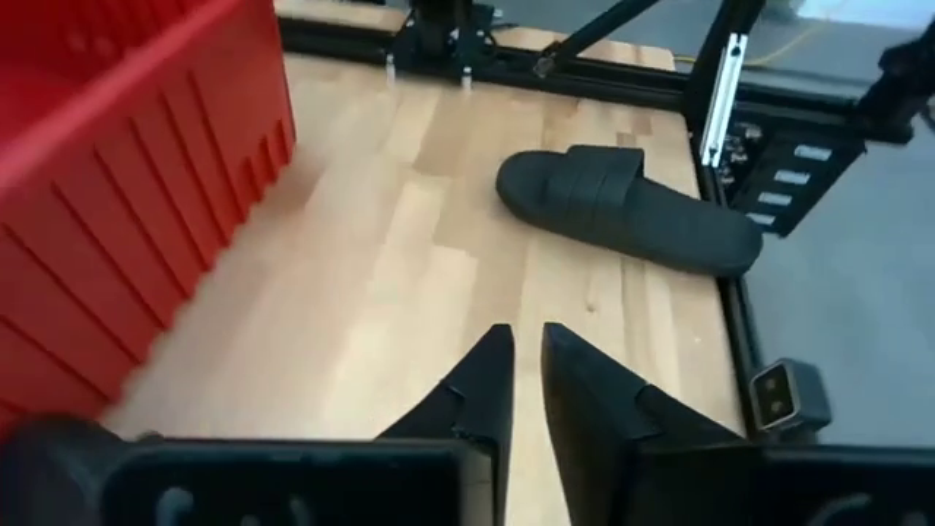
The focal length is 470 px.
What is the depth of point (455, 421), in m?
0.062
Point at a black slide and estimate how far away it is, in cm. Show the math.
Position in the image: (579, 192)
Endpoints: (502, 163), (761, 239)
Size in pixels = sqrt((761 - 502)^2 + (239 - 163)^2) = 270 px
Real size: about 26.8 cm
Depth = focal length * real size / size in pixels = 470 * 26.8 / 270 = 46.7 cm
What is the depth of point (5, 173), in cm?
21.8
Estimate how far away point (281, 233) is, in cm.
47.1
